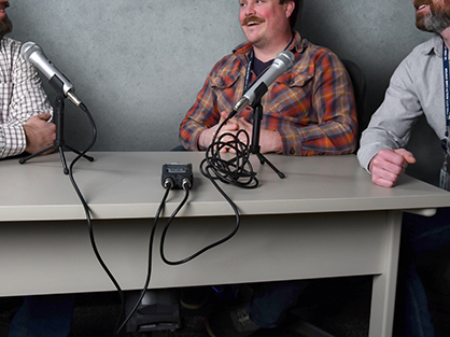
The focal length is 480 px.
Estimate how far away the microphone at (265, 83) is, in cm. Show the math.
Opposite edges: (292, 52), (230, 117)
Real span across the view: about 21.0 cm
Span in the image = sqrt((292 - 230)^2 + (117 - 52)^2) = 90 px
Depth = focal length * real span / span in the image = 480 * 21.0 / 90 = 112.0 cm
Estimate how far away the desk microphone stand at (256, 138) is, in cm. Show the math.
Opposite edges: (258, 100), (283, 179)
Real span across the view: about 19.2 cm
Span in the image = sqrt((283 - 258)^2 + (179 - 100)^2) = 83 px
Depth = focal length * real span / span in the image = 480 * 19.2 / 83 = 111.0 cm
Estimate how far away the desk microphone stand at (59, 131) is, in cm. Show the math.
Opposite edges: (81, 102), (65, 174)
Real span across the view: about 17.7 cm
Span in the image = sqrt((81 - 65)^2 + (174 - 102)^2) = 74 px
Depth = focal length * real span / span in the image = 480 * 17.7 / 74 = 114.8 cm
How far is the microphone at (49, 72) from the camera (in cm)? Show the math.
Opposite edges: (23, 43), (81, 104)
Real span across the view: about 19.8 cm
Span in the image = sqrt((81 - 23)^2 + (104 - 43)^2) = 84 px
Depth = focal length * real span / span in the image = 480 * 19.8 / 84 = 113.1 cm
